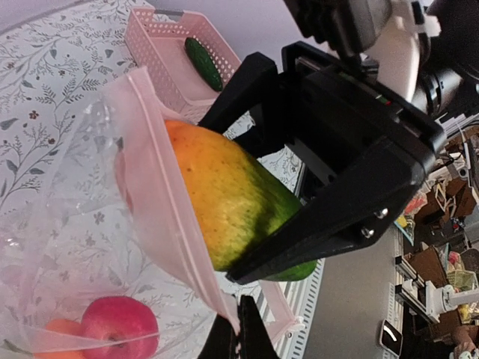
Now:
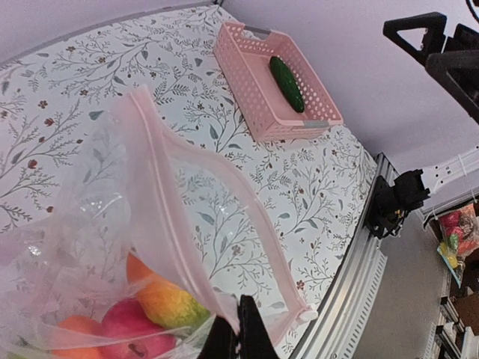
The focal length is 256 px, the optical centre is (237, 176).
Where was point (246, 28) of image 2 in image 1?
[157, 11]
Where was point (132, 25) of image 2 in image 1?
[42, 24]
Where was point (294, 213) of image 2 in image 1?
hidden
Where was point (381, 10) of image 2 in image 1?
out of view
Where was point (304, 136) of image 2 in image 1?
hidden
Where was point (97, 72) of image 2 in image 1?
[6, 79]
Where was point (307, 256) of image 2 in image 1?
hidden
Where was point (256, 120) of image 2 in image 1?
[169, 105]
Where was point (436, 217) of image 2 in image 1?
hidden
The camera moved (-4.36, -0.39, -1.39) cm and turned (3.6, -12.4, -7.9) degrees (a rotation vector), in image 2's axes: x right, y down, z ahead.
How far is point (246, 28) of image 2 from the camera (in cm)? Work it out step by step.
Same point in image 1: (157, 11)
Lens distortion: too large to triangulate
Depth: about 52.9 cm
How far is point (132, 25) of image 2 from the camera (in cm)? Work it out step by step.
Same point in image 1: (42, 24)
Lens distortion: too large to triangulate
Depth: about 47.9 cm
